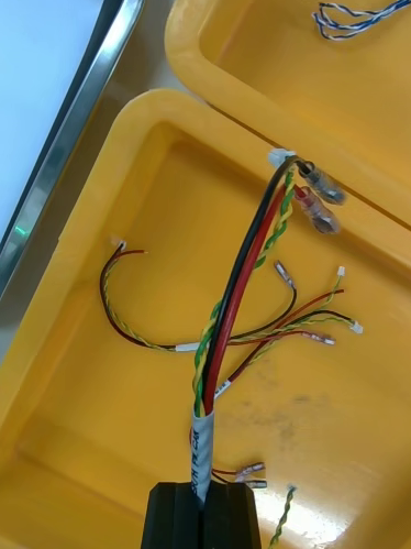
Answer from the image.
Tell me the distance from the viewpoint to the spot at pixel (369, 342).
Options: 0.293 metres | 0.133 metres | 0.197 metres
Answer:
0.293 metres
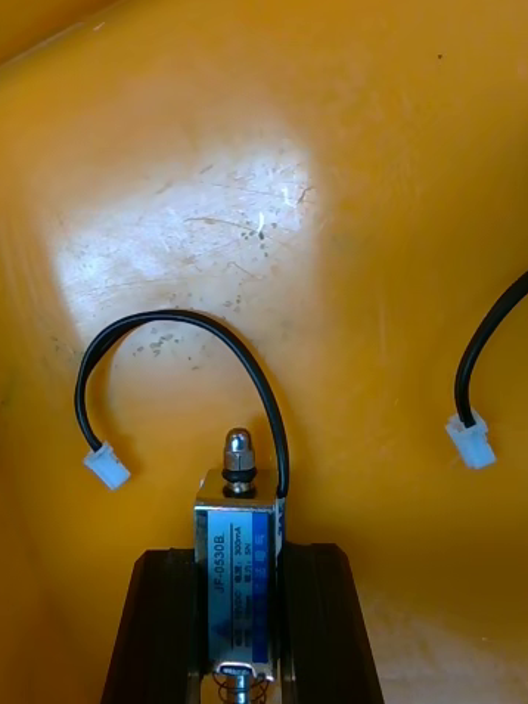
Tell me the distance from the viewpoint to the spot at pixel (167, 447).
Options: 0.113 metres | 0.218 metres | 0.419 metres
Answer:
0.113 metres
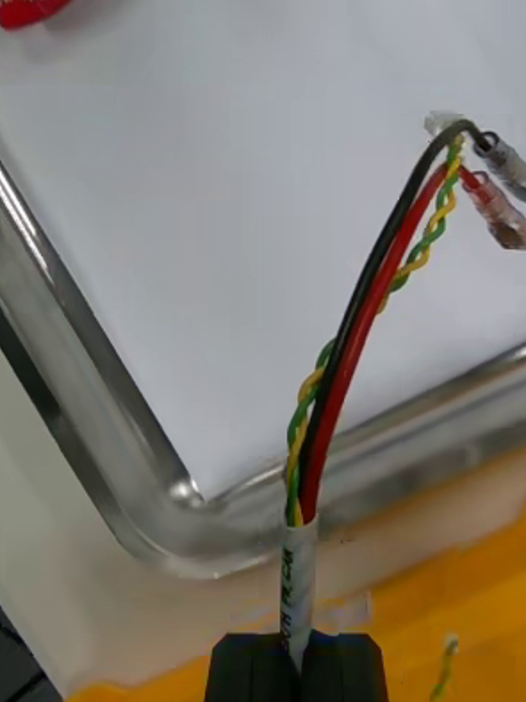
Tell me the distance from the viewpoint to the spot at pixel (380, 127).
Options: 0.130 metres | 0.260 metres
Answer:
0.260 metres
